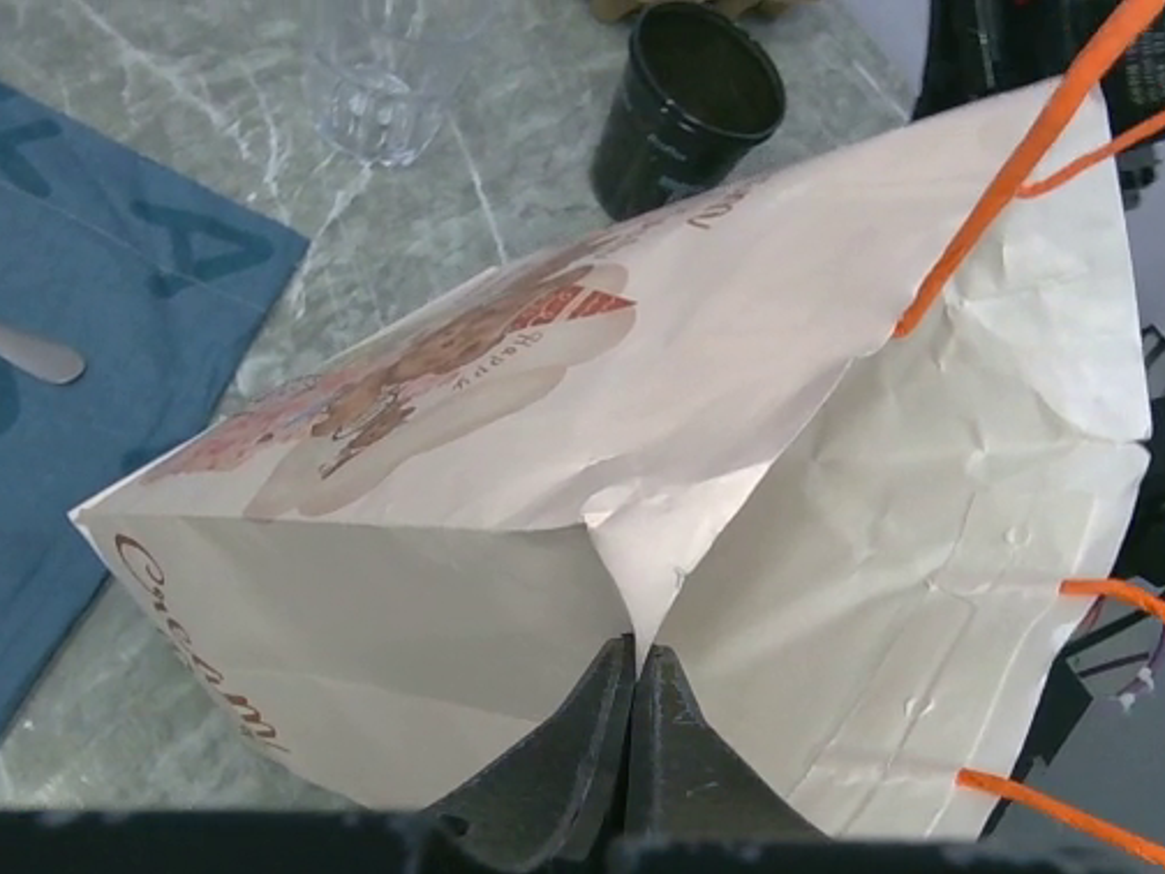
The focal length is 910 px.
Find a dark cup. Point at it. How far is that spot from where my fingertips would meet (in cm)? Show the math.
Where the fingertips would meet: pixel (642, 663), depth ≈ 14.9 cm
Dark cup: pixel (659, 146), depth ≈ 46.5 cm
Ahead = object depth − fingertip depth = 46.5 − 14.9 = 31.6 cm
Right of the fingertips ≈ -0.4 cm
Down from the fingertips ≈ -22.9 cm
Total distance = √(ahead² + right² + down²) = √(31.6² + (-0.4)² + (-22.9)²) = 39.0 cm
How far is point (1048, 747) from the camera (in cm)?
53.5
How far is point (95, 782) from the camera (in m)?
0.326
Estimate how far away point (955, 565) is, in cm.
27.1
